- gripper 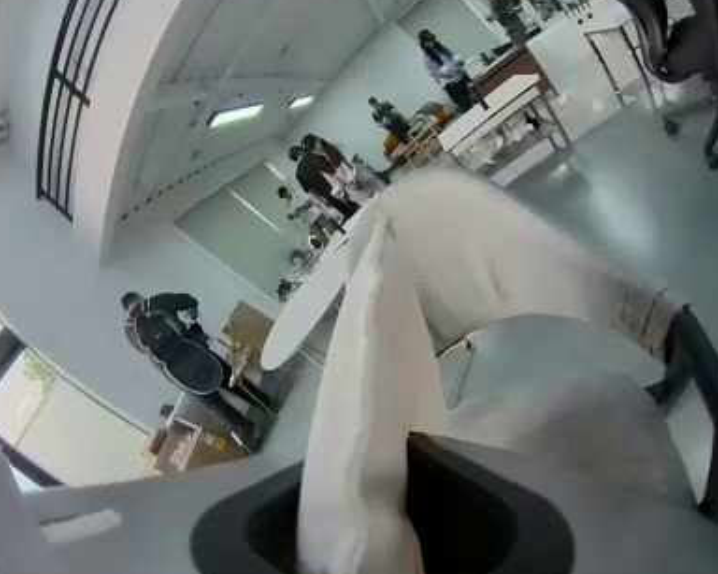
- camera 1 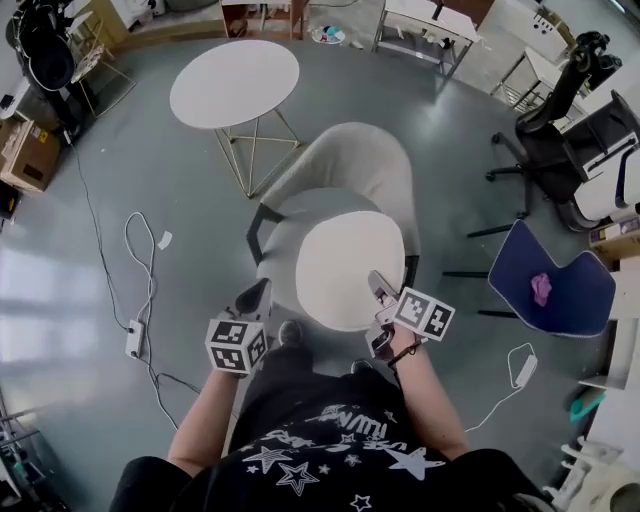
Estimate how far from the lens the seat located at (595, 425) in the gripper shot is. about 0.9ft
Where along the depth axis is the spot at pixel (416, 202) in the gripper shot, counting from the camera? about 1.2ft
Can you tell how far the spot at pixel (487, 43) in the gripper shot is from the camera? about 13.3ft
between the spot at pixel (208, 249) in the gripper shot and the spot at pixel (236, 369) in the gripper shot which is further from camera the spot at pixel (208, 249) in the gripper shot
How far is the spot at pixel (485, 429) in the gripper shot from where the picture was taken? about 1.3ft
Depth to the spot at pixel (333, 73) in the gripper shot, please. about 16.6ft
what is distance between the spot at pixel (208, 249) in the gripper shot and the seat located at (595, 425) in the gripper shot about 15.0ft
